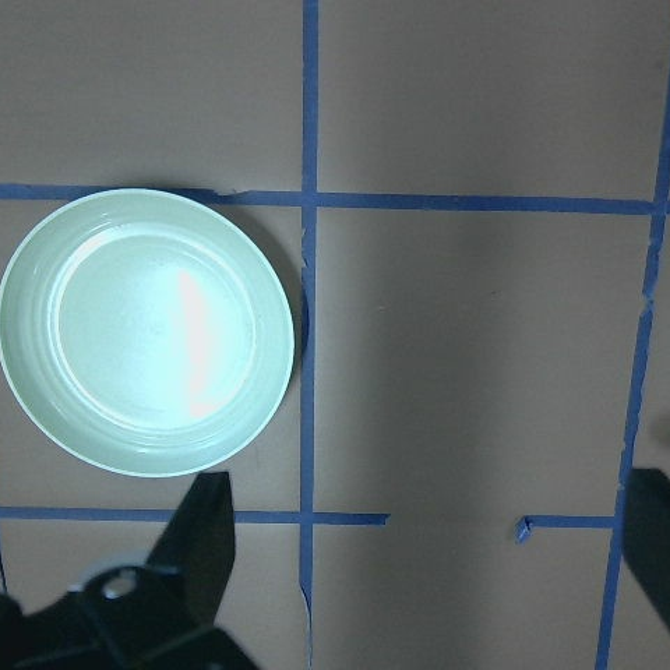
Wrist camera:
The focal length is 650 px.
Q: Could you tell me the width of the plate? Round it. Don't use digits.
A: Twenty centimetres
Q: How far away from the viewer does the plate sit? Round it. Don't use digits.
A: Forty-five centimetres
